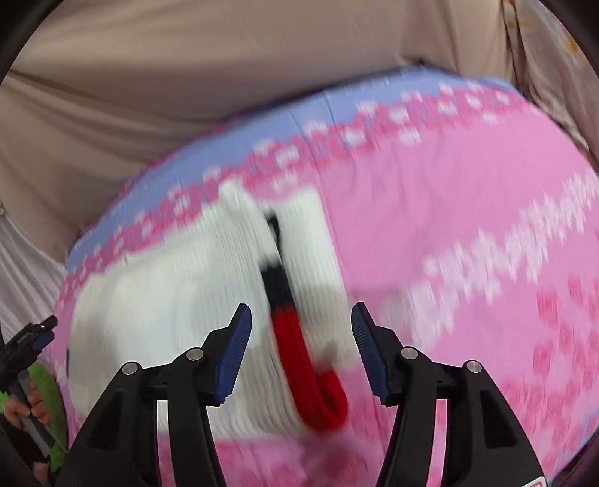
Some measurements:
Tell me how far into the scene the pink bedspread at <449, 225> sits, measured from the camera.
(A) 276 mm (B) 572 mm (C) 397 mm (D) 192 mm
(D)
Depth comparison between pixel <320, 234> and pixel <486, 299>: which is farther?
(A) pixel <320, 234> (B) pixel <486, 299>
(A)
How far apart are pixel <320, 234> and the pink bedspread at <449, 225> in real space, point to point?
(A) 130 mm (B) 82 mm
(A)
Camera distance of pixel <388, 202>?
(A) 230 mm (B) 107 mm (C) 493 mm (D) 1060 mm
(A)
